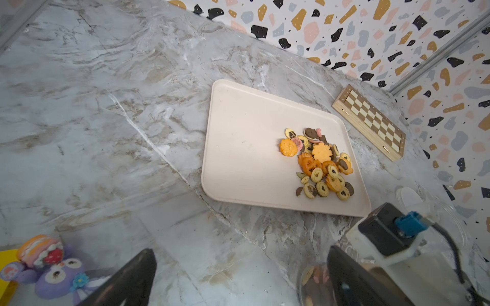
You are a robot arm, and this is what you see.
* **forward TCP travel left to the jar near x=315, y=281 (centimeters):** 8
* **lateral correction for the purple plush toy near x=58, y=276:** left
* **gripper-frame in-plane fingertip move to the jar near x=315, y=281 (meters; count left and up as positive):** -0.11, -0.17
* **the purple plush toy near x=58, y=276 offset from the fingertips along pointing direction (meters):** 0.04
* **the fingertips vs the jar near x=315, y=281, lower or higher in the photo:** higher
